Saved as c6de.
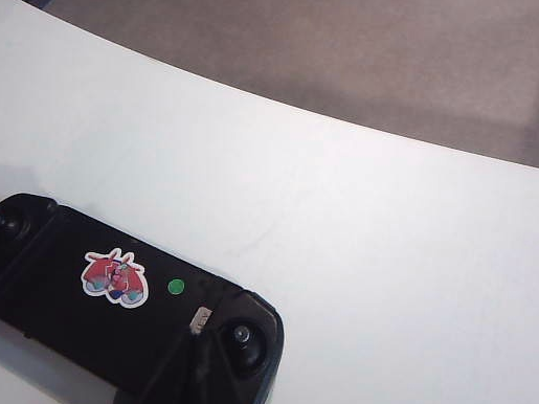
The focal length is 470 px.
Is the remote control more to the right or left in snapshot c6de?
Left
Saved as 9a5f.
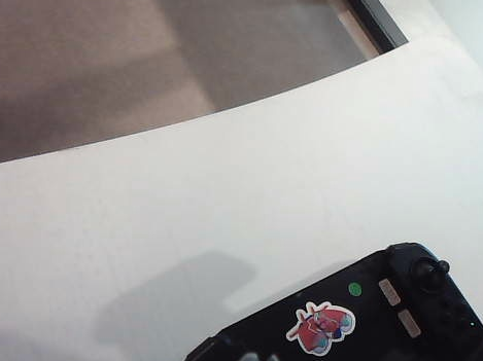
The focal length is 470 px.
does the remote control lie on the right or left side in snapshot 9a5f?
Right
